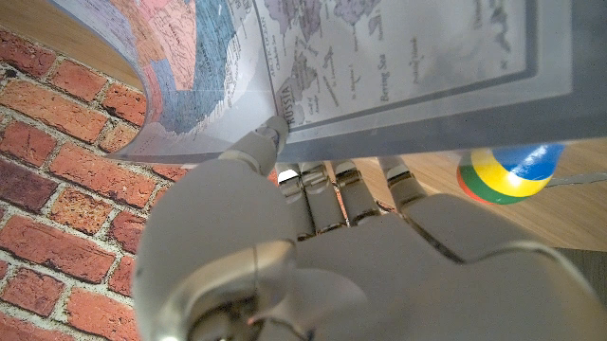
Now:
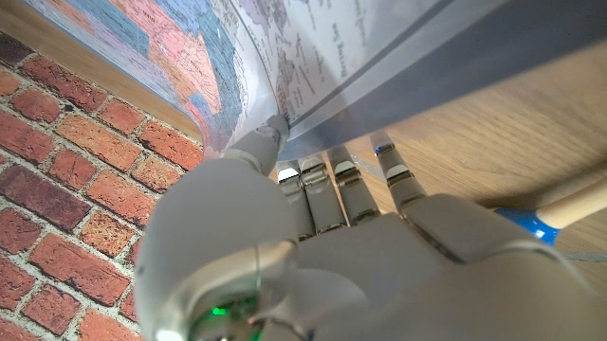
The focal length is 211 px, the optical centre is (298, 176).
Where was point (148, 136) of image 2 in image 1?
[113, 102]
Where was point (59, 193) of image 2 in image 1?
[16, 171]
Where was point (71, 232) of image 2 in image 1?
[39, 212]
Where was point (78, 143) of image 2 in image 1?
[29, 114]
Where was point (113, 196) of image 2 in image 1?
[82, 171]
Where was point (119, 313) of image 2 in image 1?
[108, 289]
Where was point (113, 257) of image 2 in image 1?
[92, 234]
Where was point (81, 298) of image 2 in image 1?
[63, 279]
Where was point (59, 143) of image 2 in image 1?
[6, 115]
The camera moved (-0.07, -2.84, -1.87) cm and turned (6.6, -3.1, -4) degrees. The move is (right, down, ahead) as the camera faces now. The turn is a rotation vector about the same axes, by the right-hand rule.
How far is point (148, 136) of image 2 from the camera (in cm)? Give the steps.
In image 1: (113, 102)
Lens distortion: small, but non-square pixels can throw off triangulation
Depth by eye ~ 48.4 cm
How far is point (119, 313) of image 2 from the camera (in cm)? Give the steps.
In image 1: (108, 289)
Lens distortion: small, but non-square pixels can throw off triangulation
Depth by eye ~ 39.5 cm
